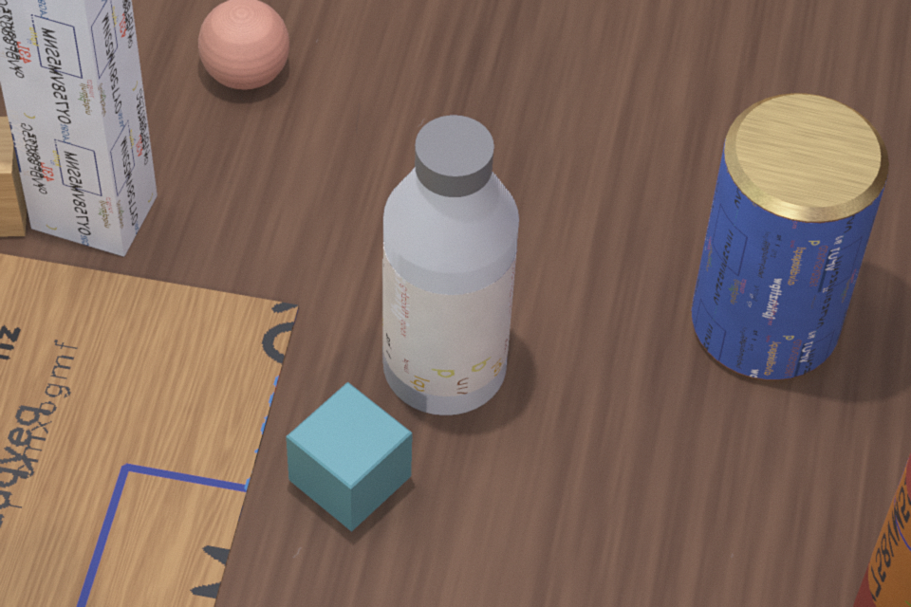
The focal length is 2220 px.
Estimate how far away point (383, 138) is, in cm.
104.1
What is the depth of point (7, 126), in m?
0.977
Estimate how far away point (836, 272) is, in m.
0.906
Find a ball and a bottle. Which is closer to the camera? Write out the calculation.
Ball: at (243, 44), depth ~ 102.3 cm
Bottle: at (449, 271), depth ~ 86.8 cm
Compare the depths: 86.8 < 102.3
Answer: bottle
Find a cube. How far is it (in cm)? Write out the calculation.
Location: (349, 456)
Endpoints: (307, 494), (391, 416)
Size in pixels = sqrt((391 - 307)**2 + (494 - 416)**2) = 115 px
Physical size ~ 5.0 cm
Distance = focal length * physical size / size in pixels = 2220 * 5.0 / 115 = 96.5 cm
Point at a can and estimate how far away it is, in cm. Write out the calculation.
Location: (787, 234)
Endpoints: (711, 214), (861, 259)
Size in pixels = sqrt((861 - 711)**2 + (259 - 214)**2) = 157 px
Physical size ~ 6.4 cm
Distance = focal length * physical size / size in pixels = 2220 * 6.4 / 157 = 90.5 cm
